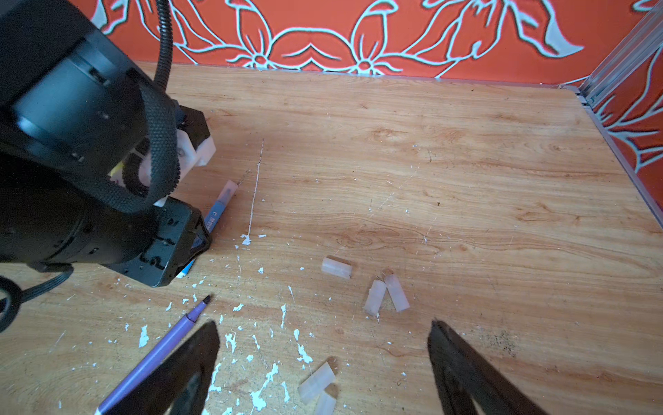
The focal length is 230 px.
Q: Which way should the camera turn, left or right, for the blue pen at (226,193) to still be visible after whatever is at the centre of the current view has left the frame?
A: Left.
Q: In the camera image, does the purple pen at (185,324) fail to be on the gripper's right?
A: Yes.
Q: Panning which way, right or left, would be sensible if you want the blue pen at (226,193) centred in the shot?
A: Left.
